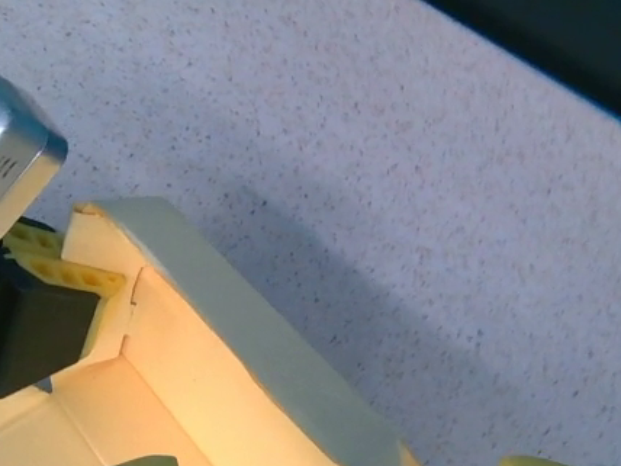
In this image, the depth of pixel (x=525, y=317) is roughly 14.9 in.
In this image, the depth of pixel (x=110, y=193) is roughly 15.2 in.
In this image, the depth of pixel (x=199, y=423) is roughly 10.8 in.
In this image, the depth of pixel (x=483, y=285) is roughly 15.3 in.
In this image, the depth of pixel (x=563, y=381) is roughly 14.1 in.
